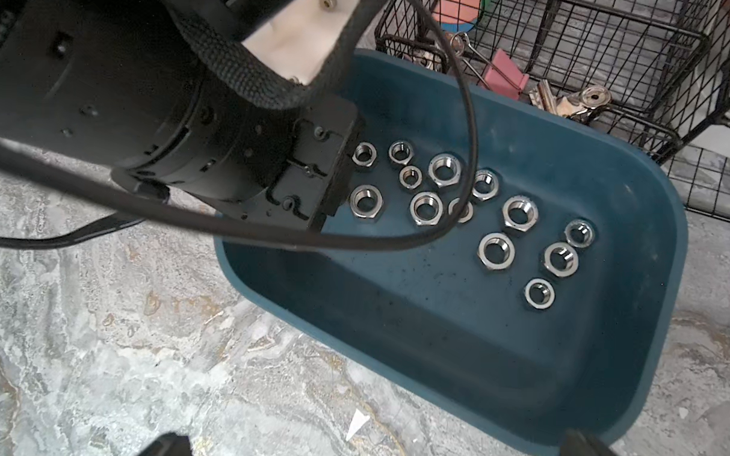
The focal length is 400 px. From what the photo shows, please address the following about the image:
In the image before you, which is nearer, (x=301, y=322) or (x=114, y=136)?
(x=114, y=136)

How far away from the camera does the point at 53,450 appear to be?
285 millimetres

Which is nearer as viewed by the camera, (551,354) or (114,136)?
(114,136)

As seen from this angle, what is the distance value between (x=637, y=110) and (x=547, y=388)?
0.642ft

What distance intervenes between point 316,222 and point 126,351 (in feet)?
0.693

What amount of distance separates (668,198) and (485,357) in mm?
136

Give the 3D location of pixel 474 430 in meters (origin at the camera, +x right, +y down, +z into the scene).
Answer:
(0.069, 0.119, 0.252)

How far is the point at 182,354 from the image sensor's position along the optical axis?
0.291 m

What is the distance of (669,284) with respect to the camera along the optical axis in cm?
20.2

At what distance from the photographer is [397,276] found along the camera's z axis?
283 mm

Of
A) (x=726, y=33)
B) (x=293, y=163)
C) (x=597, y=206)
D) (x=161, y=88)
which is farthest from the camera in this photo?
(x=597, y=206)

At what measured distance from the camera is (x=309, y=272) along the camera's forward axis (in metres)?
0.290

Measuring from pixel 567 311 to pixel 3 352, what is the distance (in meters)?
0.404

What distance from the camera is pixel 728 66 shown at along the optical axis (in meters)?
0.197

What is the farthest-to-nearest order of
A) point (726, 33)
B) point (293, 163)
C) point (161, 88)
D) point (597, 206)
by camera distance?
1. point (597, 206)
2. point (726, 33)
3. point (293, 163)
4. point (161, 88)

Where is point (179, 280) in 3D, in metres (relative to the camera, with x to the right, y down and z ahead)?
(-0.138, 0.037, 0.308)

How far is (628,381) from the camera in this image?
0.203 metres

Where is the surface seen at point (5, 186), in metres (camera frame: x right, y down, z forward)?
(-0.303, -0.033, 0.353)

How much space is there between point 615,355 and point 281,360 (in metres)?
0.210

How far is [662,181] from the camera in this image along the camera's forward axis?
21.7 cm

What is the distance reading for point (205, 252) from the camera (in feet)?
1.020

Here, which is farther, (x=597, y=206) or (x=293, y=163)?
(x=597, y=206)

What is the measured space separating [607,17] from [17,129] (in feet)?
1.256
